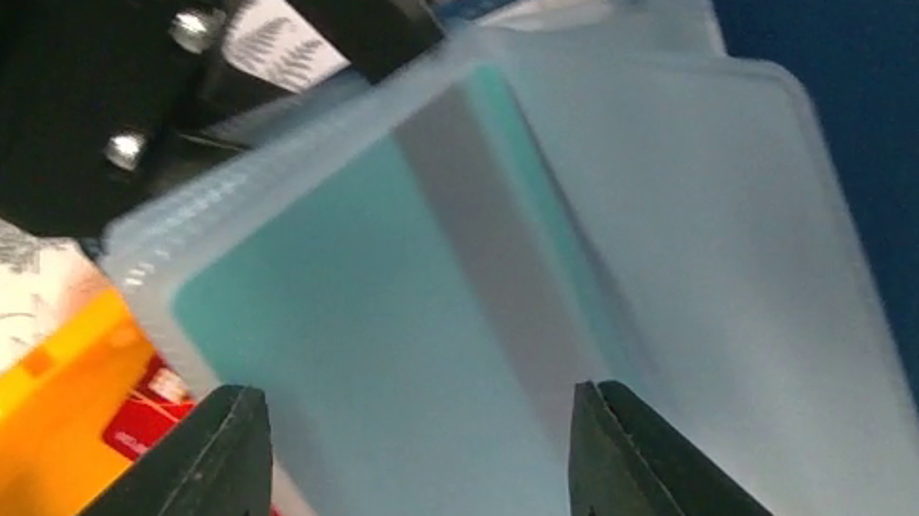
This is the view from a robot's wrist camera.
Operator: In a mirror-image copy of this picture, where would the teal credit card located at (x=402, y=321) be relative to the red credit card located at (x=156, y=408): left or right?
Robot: left
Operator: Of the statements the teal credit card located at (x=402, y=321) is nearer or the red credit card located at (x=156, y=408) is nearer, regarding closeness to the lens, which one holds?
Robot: the teal credit card is nearer
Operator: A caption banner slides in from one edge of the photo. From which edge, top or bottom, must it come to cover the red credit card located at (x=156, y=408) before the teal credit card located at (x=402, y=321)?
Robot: bottom
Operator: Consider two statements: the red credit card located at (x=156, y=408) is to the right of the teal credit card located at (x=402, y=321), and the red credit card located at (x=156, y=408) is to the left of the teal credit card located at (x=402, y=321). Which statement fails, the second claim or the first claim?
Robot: the first claim
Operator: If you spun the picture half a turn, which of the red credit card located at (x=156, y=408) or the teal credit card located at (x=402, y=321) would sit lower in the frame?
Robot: the teal credit card
